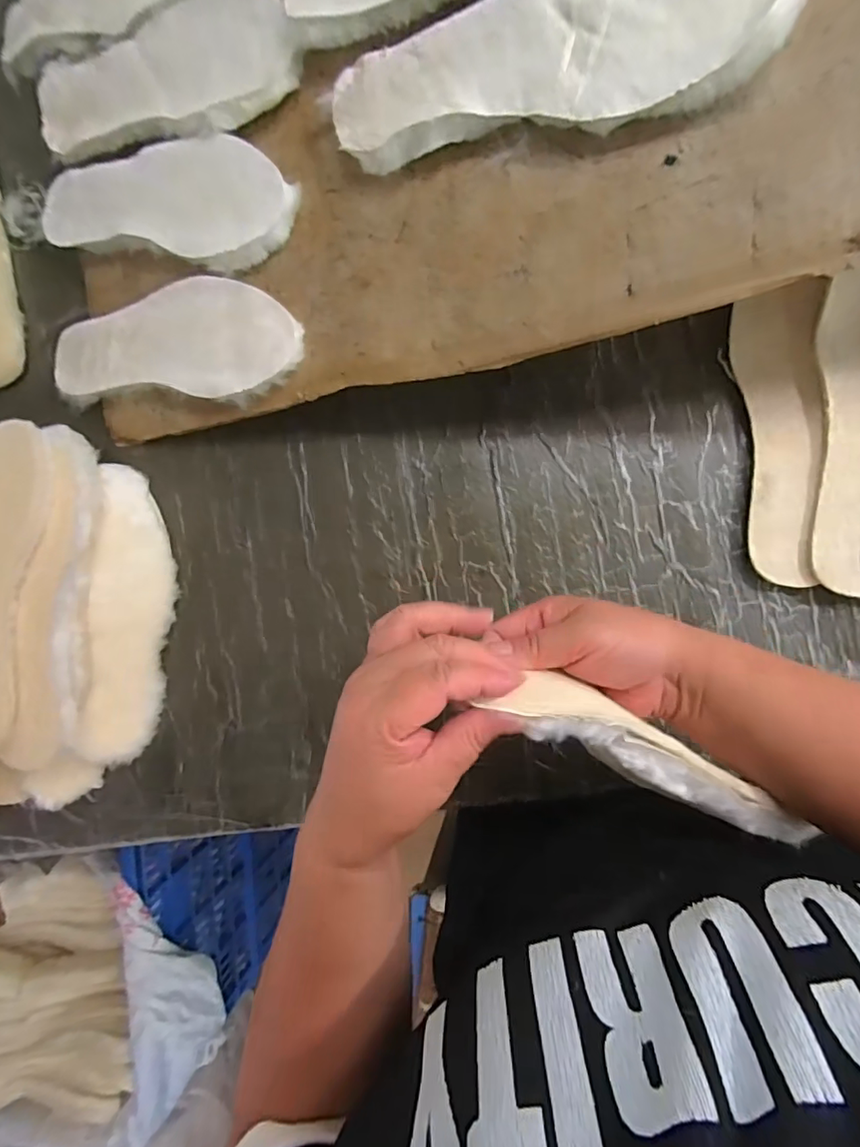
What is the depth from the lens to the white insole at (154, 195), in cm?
44.4
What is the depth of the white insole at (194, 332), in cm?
45.7
